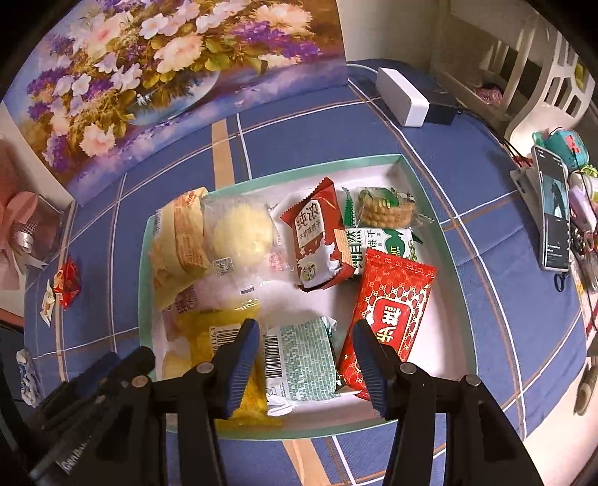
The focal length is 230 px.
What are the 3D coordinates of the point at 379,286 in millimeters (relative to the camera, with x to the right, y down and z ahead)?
(57, 18, 165)

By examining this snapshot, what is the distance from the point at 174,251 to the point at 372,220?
156 mm

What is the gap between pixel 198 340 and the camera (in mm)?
154

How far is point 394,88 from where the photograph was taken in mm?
235

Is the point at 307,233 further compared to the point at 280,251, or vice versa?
the point at 280,251

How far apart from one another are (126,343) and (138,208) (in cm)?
19.5

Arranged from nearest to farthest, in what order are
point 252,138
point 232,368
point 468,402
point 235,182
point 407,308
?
point 468,402
point 232,368
point 407,308
point 235,182
point 252,138

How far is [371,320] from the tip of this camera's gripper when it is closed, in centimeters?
6.0

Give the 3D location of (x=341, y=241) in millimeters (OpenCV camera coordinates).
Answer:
(29, -16, 173)

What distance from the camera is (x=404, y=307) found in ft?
0.527

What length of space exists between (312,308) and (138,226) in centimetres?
26.6

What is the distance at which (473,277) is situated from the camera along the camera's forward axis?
0.183 m

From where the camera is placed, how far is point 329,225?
173 millimetres

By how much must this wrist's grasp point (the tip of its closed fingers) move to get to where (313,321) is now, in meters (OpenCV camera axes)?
(0.007, 0.007, 0.039)

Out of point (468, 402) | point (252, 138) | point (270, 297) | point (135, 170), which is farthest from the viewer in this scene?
point (135, 170)

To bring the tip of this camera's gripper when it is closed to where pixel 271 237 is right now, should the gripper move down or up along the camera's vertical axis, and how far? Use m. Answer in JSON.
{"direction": "up", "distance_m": 0.057}

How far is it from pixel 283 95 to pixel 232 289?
31.6 centimetres

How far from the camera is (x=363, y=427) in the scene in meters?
0.133

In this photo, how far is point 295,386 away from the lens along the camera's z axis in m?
0.142

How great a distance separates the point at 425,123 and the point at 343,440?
15.67 inches

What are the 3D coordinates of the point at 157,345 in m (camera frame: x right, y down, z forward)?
(-0.152, 0.087, 0.195)

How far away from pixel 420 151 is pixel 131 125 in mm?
440

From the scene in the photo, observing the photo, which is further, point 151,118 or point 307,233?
point 151,118

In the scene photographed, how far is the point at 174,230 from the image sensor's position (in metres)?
0.154

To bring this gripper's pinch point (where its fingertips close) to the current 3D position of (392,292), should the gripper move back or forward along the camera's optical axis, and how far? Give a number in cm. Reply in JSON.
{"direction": "forward", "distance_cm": 3.4}

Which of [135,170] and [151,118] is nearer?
[151,118]

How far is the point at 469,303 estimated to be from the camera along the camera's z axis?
0.177 metres
